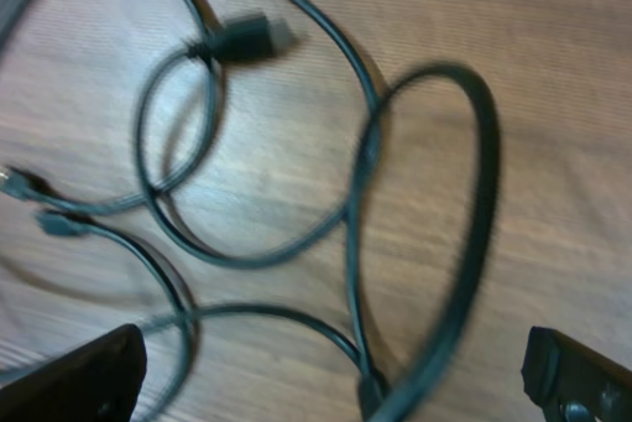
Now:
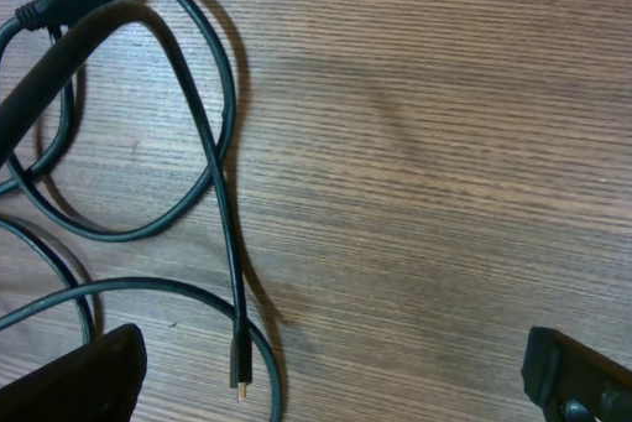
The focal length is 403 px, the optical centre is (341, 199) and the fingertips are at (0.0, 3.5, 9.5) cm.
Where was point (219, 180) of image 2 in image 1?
[354, 218]
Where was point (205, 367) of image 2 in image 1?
[303, 408]
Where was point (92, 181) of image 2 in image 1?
[214, 205]
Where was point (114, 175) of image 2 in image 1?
[238, 202]
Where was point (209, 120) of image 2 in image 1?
[345, 160]
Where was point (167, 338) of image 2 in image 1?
[265, 372]
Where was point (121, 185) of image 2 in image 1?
[245, 212]
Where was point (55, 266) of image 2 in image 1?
[165, 287]
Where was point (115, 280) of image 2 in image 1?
[225, 308]
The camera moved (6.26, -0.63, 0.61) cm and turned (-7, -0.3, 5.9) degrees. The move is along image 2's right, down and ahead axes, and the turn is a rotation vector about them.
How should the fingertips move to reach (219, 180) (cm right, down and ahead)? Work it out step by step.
In image 1: (354, 218)
Lens distortion: small
Without the rotation = (354, 218) rotated by (7, 0.3, -5.9) degrees = (355, 167)
Shift in x = 355 - 219 = 136 px
Pixels from centre = 355 - 341 = 14 px
Depth = (focal length × move right - pixels from centre × move ahead) / shift = (403 × 6.26 - 14 × 0.61) / 136 = (2522.78 - 8.54) / 136 = 2514.24 / 136 = 18.5 cm
Right of the camera = (x - centre x) × depth / focal length = (219 - 341) × 18.5 / 403 = -5.6 cm
Down from the camera = (y - centre y) × depth / focal length = (180 - 199) × 18.5 / 403 = -0.9 cm
Offset = (right, down, depth) - fingertips = (-5.6, -0.9, 18.5) - (0.0, 3.5, 9.5) = (-5.6, -4.4, 9.0) cm
Between the fingers? no
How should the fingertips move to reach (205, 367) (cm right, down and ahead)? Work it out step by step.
In image 1: (303, 408)
Lens distortion: small
Without the rotation = (303, 408) rotated by (7, 0.3, -5.9) degrees = (325, 351)
Shift in x = 325 - 205 = 120 px
Pixels from centre = 325 - 341 = -16 px
Depth = (focal length × move right - pixels from centre × move ahead) / shift = (403 × 6.26 - (-16) × 0.61) / 120 = (2522.78 - (-9.76)) / 120 = 2532.54 / 120 = 21.1 cm
Right of the camera = (x - centre x) × depth / focal length = (205 - 341) × 21.1 / 403 = -7.1 cm
Down from the camera = (y - centre y) × depth / focal length = (367 - 199) × 21.1 / 403 = 8.8 cm
Offset = (right, down, depth) - fingertips = (-7.1, 8.8, 21.1) - (0.0, 3.5, 9.5) = (-7.1, 5.3, 11.6) cm
Between the fingers? no
